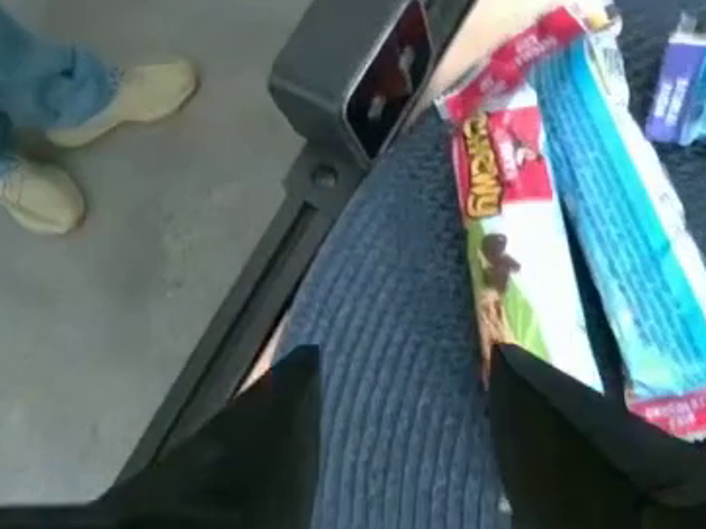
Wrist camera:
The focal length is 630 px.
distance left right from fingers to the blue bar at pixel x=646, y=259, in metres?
0.074 metres to the right
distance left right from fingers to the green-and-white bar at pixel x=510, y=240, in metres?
0.037 metres to the right
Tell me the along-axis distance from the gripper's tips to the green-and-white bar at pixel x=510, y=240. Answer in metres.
0.073 metres
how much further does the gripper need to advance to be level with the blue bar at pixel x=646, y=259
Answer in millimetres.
68 millimetres
